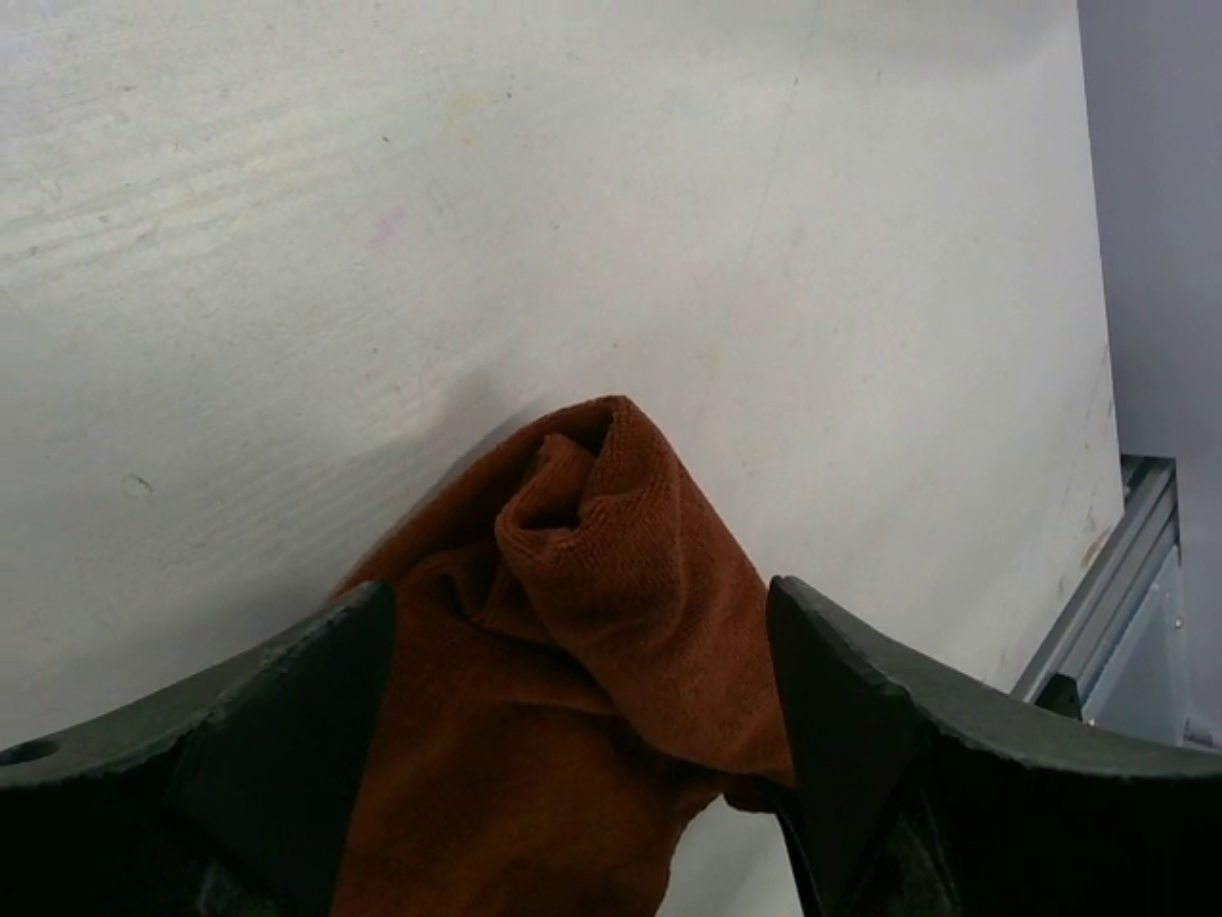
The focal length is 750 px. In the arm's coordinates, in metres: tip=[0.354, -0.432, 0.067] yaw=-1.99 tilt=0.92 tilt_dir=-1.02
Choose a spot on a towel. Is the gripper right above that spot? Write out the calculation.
Towel: pixel (594, 554)
Where the gripper would land: (530, 566)
Offset right in the picture ≈ 0.012 m
Offset up in the picture ≈ 0.002 m
Picture right, in the arm's axes = (cos(yaw), sin(yaw)) = (cos(-1.99), sin(-1.99)) = (-0.407, -0.913)
Picture up, in the arm's axes = (-sin(yaw), cos(yaw)) = (0.913, -0.407)
Move = offset right × picture right + offset up × picture up = 0.012 × (-0.407, -0.913) + 0.002 × (0.913, -0.407) = (-0.003, -0.012) m
Goal = tip + move = (0.354, -0.432) + (-0.003, -0.012) = (0.351, -0.444) m
Length of the move = √((-0.003)² + (-0.012)²) = 0.012 m
Lined up (within 0.02 m)? 0.012 < 0.02, so yes
